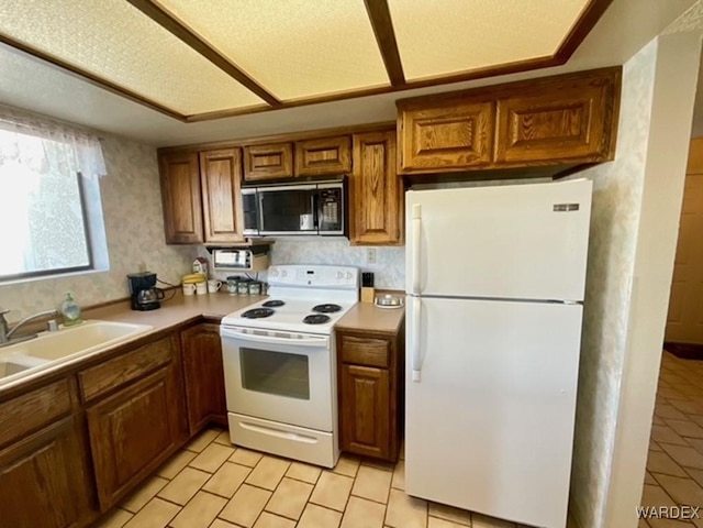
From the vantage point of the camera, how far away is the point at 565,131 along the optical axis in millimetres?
1466

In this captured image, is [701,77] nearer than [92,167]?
Yes

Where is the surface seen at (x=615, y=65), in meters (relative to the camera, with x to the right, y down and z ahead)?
(1.15, -0.86, 1.36)

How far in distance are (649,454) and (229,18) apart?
10.7ft

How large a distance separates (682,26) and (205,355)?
111 inches

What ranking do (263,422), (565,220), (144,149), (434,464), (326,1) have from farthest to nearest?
1. (144,149)
2. (263,422)
3. (434,464)
4. (565,220)
5. (326,1)

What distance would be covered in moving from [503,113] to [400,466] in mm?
2099

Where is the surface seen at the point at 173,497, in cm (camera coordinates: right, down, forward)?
(-101, 132, 176)

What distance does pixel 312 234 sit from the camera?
2115mm

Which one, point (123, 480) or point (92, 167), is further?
point (92, 167)

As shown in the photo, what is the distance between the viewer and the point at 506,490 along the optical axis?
1.51 m

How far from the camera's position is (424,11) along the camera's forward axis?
3.37 ft

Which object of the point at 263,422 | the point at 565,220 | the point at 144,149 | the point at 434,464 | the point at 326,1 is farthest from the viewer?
the point at 144,149

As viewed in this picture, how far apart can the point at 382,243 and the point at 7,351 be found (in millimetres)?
2089

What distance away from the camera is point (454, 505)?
1.60 m

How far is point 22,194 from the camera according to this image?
1875 millimetres

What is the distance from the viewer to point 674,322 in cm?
361

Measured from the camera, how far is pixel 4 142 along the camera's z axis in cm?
164

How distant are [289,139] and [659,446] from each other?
326 cm

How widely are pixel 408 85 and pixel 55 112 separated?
6.52 ft

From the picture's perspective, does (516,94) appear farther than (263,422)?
No

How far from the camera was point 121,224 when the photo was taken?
2305 mm

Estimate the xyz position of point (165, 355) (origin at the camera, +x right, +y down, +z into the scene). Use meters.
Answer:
(-1.14, 0.56, 1.92)
